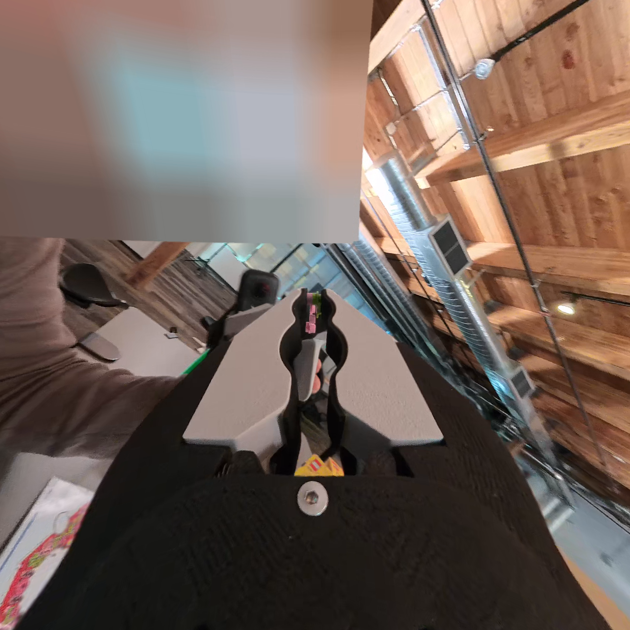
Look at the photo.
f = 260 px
How far would I have to move to get from the spot at column 526, row 77 to the spot at column 33, row 477 in a straight line (feet)? Just the number. 10.2
Please estimate how far the spot at column 620, row 501 lies from the spot at column 187, row 284. Give it in feet. Just the number. 27.9
depth from camera for the spot at column 620, row 501
Give it in feet. Just the number. 15.7
Find the distance between the spot at column 512, row 67 and the spot at column 532, row 192. Give it in feet. Just the number. 3.4
is the spot at column 187, row 284 further away than 10 ft from cam Yes.
Please tell me the depth of the spot at column 532, row 192 as seen from the camera. Give it in feet. Just the number. 8.2
